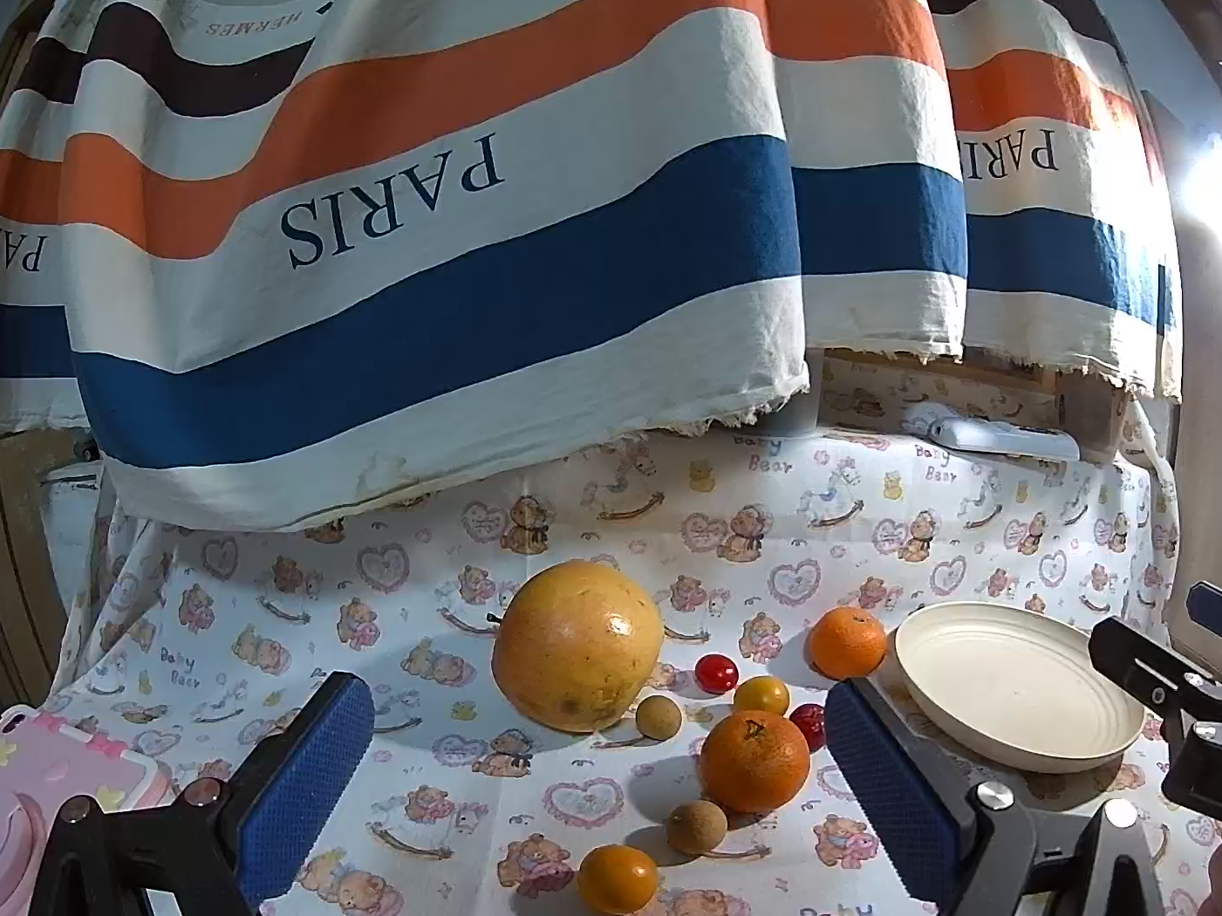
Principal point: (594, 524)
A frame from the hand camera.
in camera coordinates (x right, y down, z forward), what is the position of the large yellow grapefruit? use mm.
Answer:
(-7, 54, 231)
